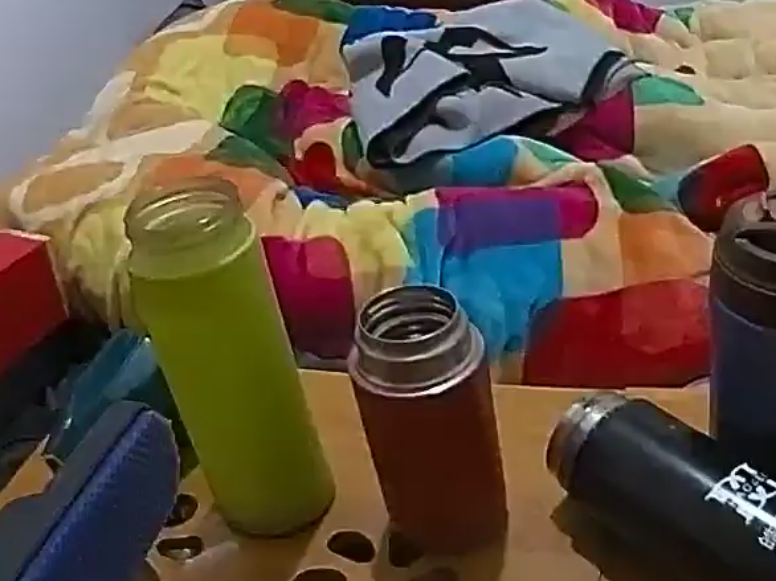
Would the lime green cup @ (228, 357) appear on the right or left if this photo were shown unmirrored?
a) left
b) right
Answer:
a
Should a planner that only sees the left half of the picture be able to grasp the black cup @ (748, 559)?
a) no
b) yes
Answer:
a
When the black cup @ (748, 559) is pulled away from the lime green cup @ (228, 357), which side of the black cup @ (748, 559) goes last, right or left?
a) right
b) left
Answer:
b
